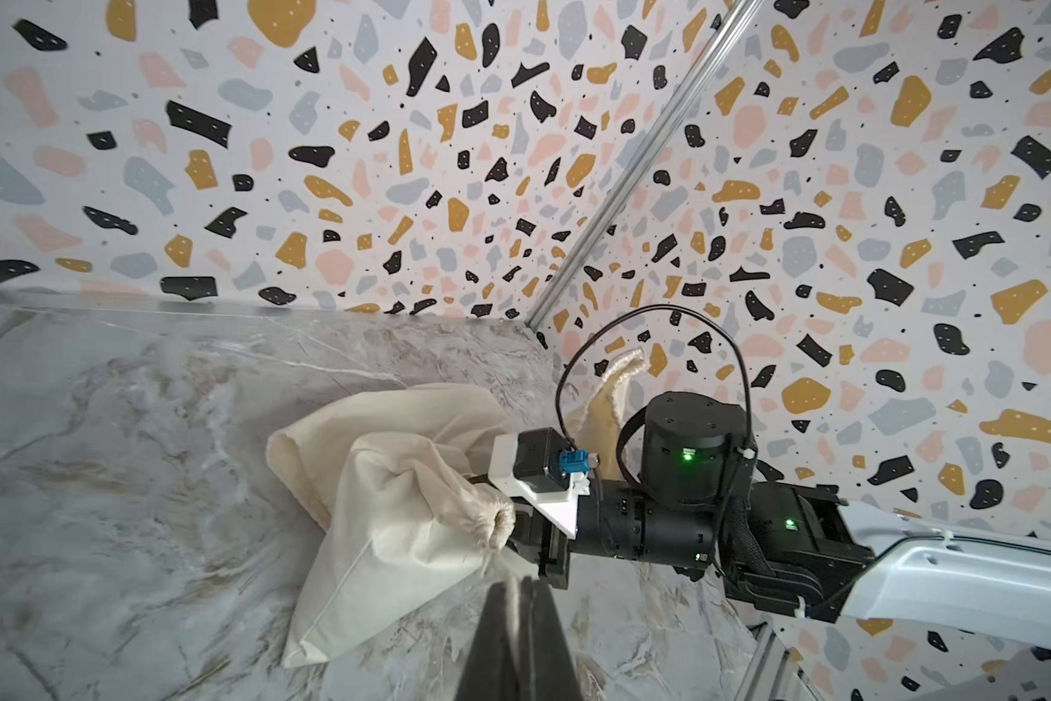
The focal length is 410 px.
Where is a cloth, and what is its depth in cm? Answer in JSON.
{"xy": [376, 461], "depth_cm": 33.2}
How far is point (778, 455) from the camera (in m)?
0.712
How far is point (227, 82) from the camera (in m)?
0.393
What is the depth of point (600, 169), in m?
0.773
